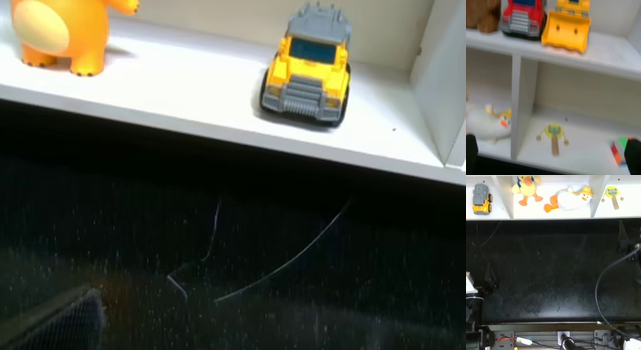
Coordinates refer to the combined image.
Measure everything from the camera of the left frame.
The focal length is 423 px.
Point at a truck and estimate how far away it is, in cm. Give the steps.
Location: (308, 63)
Endpoints: (276, 54), (350, 70)
Apparent span = √((350 − 276)² + (70 − 54)²) = 76 px
True span ≈ 5.2 cm
Depth = focal length × true span / apparent span = 423 × 5.2 / 76 = 28.9 cm
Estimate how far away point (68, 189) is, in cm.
36.4
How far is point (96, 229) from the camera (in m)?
0.330
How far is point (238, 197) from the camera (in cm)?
39.5
